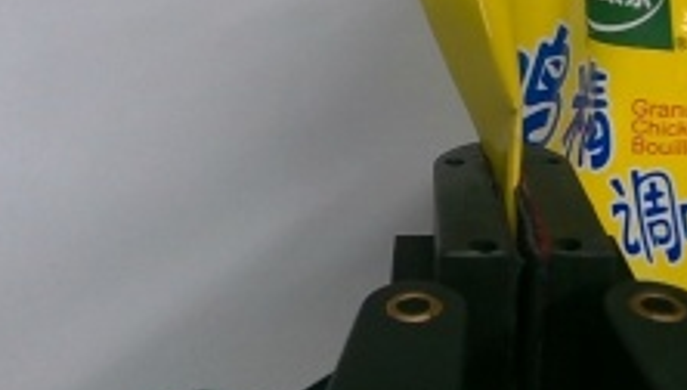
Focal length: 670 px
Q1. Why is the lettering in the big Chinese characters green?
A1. It isn't; those characters are blue.

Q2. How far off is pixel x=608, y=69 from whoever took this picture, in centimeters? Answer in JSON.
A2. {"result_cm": 12.7}

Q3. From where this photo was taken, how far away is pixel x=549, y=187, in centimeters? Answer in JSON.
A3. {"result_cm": 9.2}

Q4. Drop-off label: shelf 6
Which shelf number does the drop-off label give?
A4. Shelf 6

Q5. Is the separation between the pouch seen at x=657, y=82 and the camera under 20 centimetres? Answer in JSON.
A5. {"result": true}

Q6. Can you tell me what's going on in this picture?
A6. A dark gripper has its jaws closed on the edge of a yellow package printed with Chinese characters and some English text. The package fills the right side of the view, while the left side is just a plain, pale grey surface.

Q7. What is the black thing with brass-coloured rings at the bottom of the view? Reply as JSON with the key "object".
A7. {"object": "gripper"}

